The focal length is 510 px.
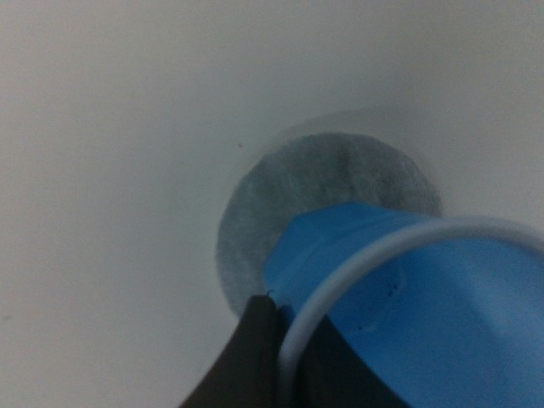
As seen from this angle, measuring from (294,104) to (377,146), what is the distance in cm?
3.6

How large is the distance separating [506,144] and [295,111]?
85mm

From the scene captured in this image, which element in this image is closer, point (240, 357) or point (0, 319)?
point (240, 357)

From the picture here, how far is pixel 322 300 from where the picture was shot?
0.590 ft

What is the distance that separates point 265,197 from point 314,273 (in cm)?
3.6

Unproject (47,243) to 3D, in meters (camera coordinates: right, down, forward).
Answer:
(-0.086, 0.015, 0.196)

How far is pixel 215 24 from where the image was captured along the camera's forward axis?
19.8cm

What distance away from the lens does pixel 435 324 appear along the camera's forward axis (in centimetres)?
19.2

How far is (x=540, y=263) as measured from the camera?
212mm

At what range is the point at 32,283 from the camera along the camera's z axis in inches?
7.74

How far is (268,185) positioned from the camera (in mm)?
200

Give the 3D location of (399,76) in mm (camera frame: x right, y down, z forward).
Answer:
(50, -50, 201)

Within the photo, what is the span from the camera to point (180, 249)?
7.92 inches

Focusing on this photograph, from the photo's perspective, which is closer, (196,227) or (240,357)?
(240,357)

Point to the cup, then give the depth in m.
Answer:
(448, 317), 0.191 m

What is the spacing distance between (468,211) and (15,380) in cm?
19.0

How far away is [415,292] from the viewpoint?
0.645 feet

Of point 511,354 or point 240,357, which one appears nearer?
point 240,357

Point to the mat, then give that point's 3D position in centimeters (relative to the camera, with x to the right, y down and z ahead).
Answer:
(299, 194), at (1.1, -0.4, 20.2)
